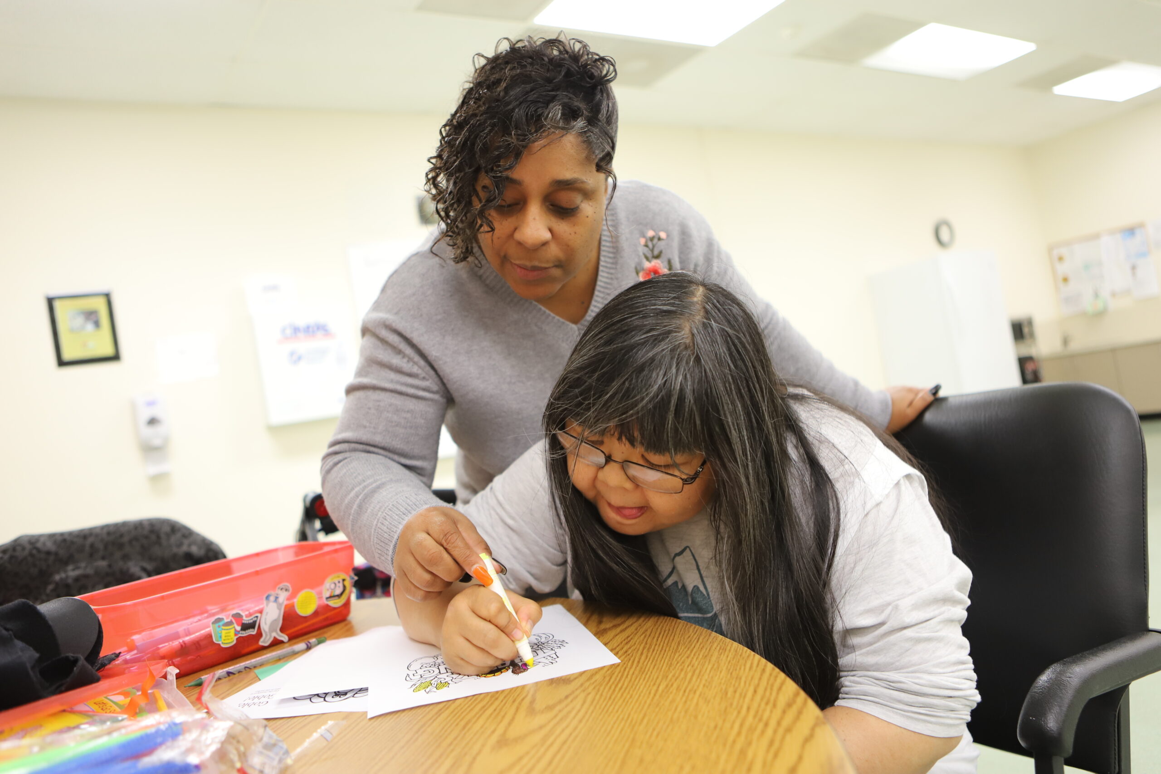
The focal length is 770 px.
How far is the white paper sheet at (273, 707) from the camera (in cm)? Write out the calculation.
Edge pixels: (225, 699), (366, 688)
Physical size across the line of sight ~ 14.5 cm
Size in pixels = sqrt((366 - 225)**2 + (699 - 688)**2) = 141 px
Depth = focal length * physical size / size in pixels = 770 * 14.5 / 141 = 79.2 cm
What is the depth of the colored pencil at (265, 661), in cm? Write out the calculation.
Edge pixels: (188, 685), (326, 638)
Physical size across the line of sight ~ 18.6 cm
Size in pixels = sqrt((326 - 188)**2 + (685 - 638)**2) = 146 px
Depth = focal length * physical size / size in pixels = 770 * 18.6 / 146 = 98.1 cm
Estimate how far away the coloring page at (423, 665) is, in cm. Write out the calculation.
Edge pixels: (277, 693), (587, 628)
Physical size across the line of sight ~ 34.8 cm
Size in pixels = sqrt((587 - 277)**2 + (693 - 628)**2) = 317 px
Depth = focal length * physical size / size in pixels = 770 * 34.8 / 317 = 84.5 cm
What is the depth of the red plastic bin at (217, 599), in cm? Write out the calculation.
Edge pixels: (103, 642), (352, 580)
Physical size across the line of sight ~ 34.4 cm
Size in pixels = sqrt((352 - 103)**2 + (642 - 580)**2) = 257 px
Depth = focal length * physical size / size in pixels = 770 * 34.4 / 257 = 103.1 cm
